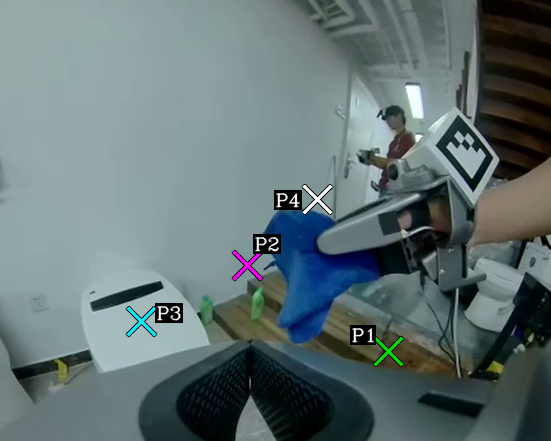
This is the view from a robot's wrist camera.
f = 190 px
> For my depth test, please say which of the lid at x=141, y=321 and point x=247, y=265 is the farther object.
point x=247, y=265
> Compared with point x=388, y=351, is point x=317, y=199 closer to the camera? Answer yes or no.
no
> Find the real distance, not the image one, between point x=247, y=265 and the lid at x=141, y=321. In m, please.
0.920
